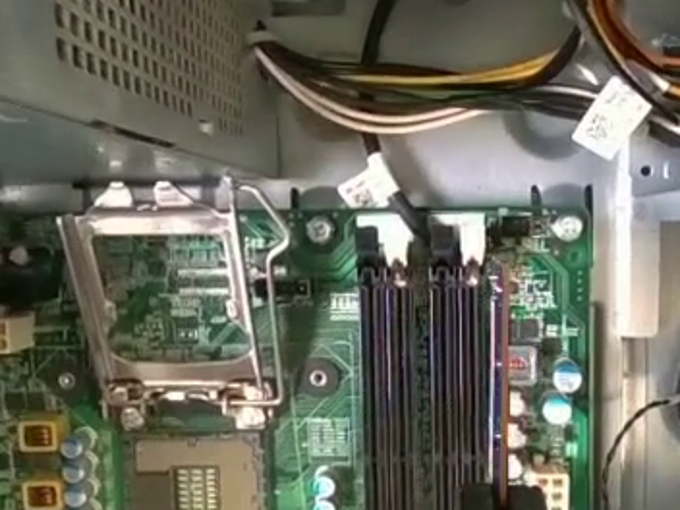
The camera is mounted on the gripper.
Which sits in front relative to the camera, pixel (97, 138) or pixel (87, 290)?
pixel (97, 138)
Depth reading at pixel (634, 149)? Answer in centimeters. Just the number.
21.7
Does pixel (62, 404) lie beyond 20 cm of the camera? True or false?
True
